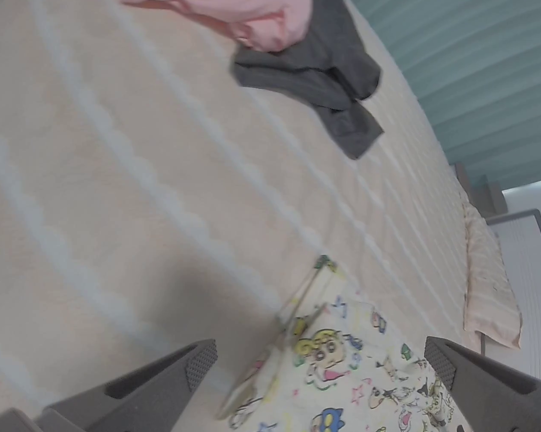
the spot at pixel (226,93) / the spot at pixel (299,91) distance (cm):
10.2
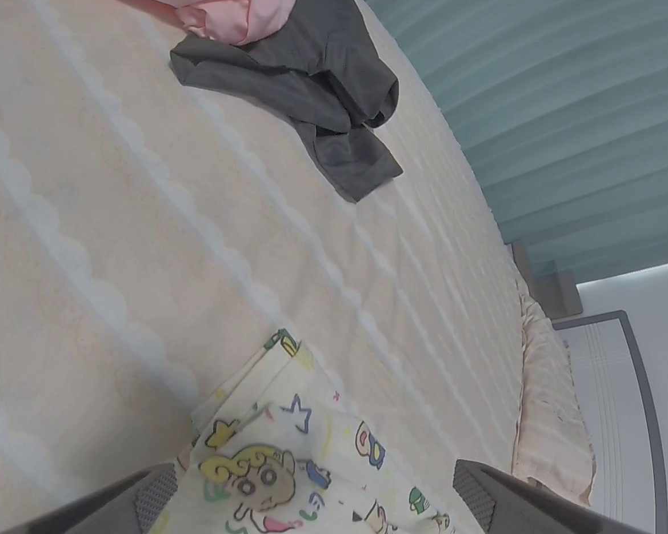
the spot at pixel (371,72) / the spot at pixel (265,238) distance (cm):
24.4
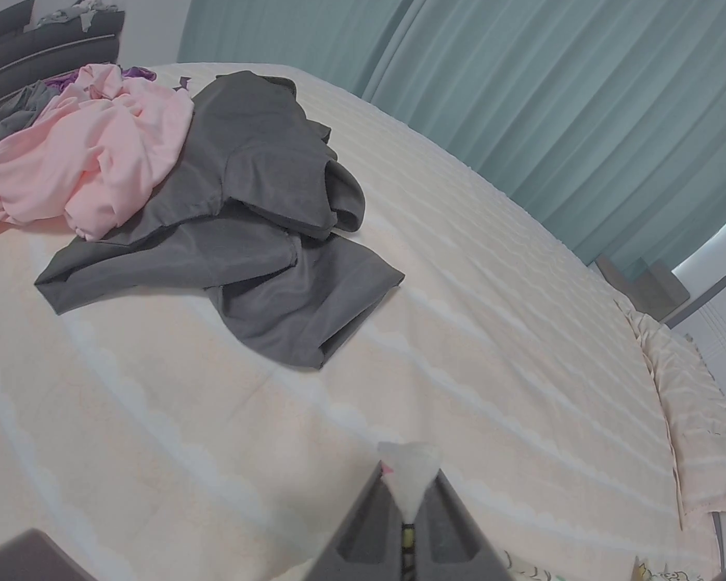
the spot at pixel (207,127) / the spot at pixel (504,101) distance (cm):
117.0
